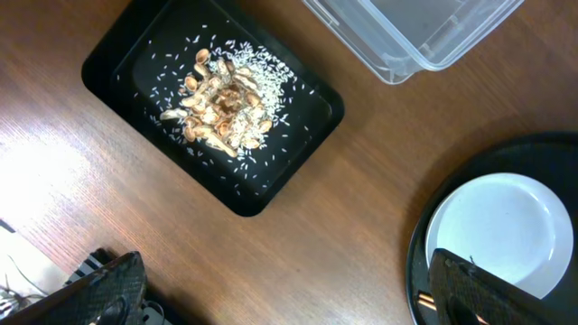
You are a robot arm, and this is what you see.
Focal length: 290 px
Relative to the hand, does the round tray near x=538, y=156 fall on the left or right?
right
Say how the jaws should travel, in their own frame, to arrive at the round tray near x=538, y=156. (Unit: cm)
right: 32.3, then down: 8.6, then forward: 27.3
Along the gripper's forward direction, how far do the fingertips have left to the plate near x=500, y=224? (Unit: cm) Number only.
24.0
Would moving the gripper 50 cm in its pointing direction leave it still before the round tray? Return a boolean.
False
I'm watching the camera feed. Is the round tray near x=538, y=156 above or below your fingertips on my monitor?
Above
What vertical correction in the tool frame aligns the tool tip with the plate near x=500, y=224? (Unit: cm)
down: 17.0
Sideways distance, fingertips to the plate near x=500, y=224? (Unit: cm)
right: 27.9
